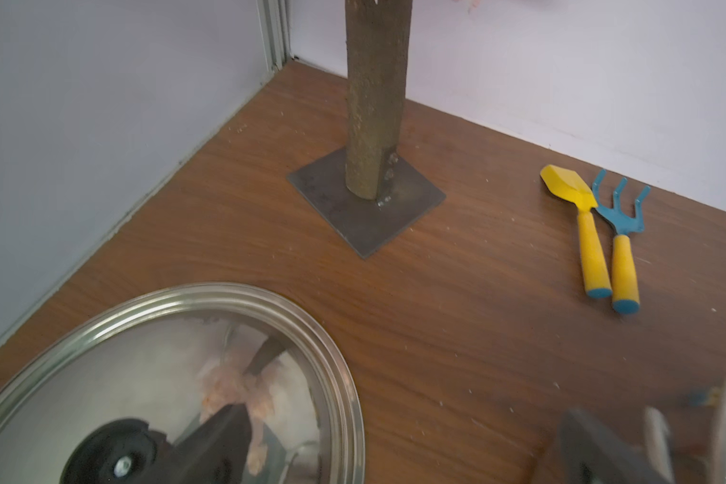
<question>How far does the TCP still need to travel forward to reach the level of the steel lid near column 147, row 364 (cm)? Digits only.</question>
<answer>11.3</answer>
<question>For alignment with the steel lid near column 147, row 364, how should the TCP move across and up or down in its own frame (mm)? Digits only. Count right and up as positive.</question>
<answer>(-196, -118)</answer>
